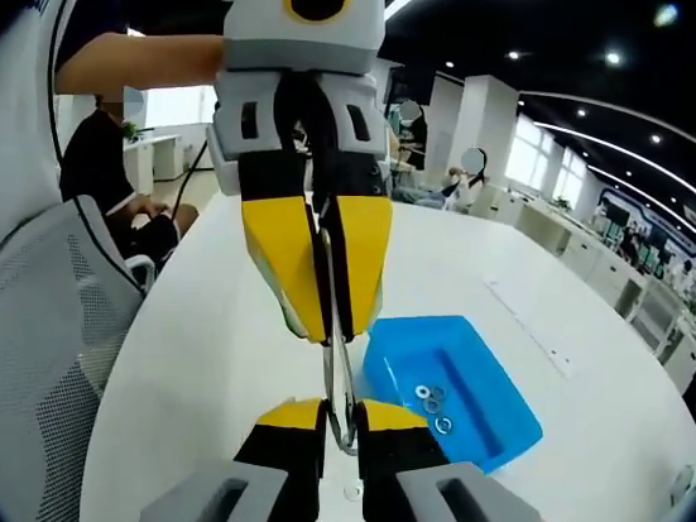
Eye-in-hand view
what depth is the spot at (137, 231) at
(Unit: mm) 682 millimeters
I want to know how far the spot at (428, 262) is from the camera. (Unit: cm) 51.6 centimeters
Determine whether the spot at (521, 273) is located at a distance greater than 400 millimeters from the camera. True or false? true
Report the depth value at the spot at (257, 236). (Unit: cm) 7.8 centimeters
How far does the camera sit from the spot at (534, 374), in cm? 28.0 centimeters
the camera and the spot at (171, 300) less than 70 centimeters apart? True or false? true
